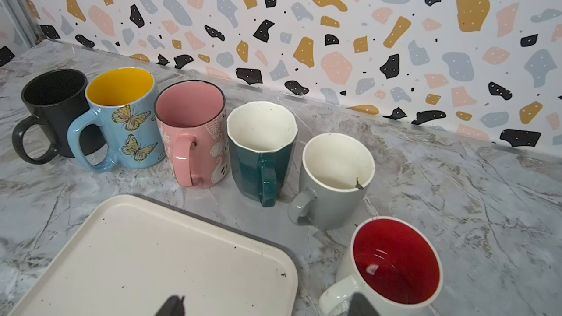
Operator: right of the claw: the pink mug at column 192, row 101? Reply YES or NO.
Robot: NO
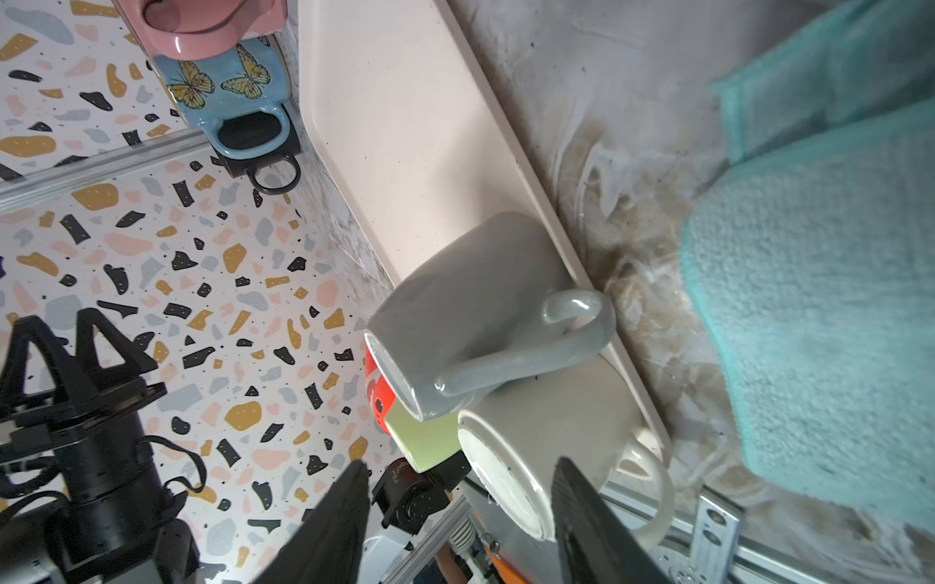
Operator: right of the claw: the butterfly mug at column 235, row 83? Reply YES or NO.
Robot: NO
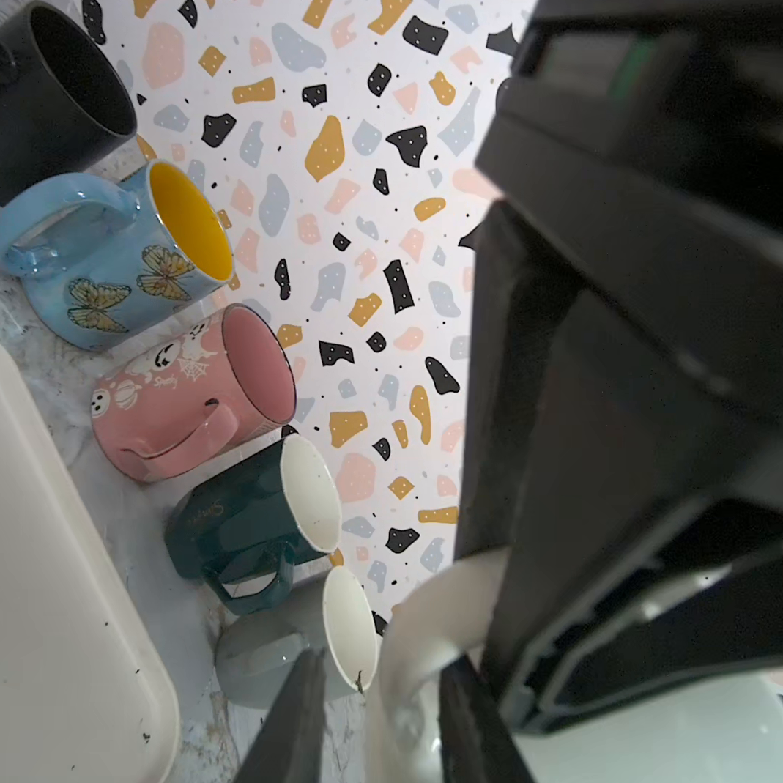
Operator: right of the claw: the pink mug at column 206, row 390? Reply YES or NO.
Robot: NO
